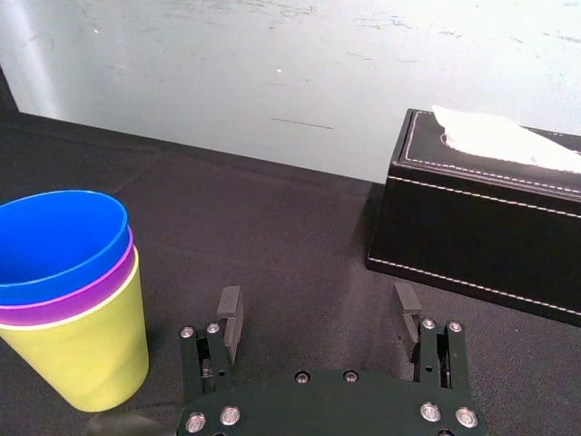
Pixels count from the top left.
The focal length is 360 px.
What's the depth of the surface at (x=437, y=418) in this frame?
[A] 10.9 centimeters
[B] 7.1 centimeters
[A]

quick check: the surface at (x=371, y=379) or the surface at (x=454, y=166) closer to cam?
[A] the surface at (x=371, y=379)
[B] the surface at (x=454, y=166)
[A]

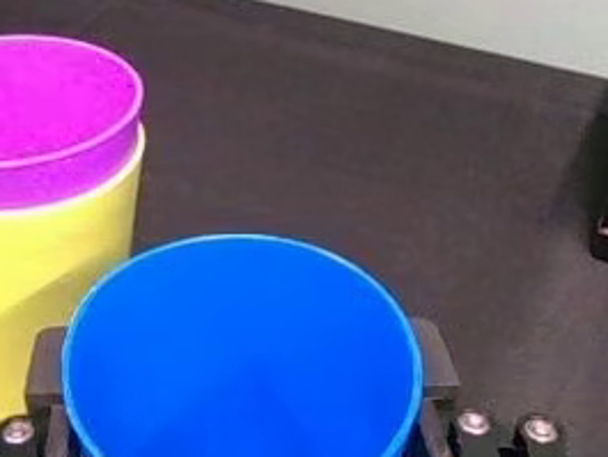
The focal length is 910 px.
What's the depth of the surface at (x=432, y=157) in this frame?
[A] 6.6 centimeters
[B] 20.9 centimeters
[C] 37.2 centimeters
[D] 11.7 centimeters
[C]

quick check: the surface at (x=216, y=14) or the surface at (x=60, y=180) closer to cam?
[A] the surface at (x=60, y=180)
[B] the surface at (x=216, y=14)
[A]

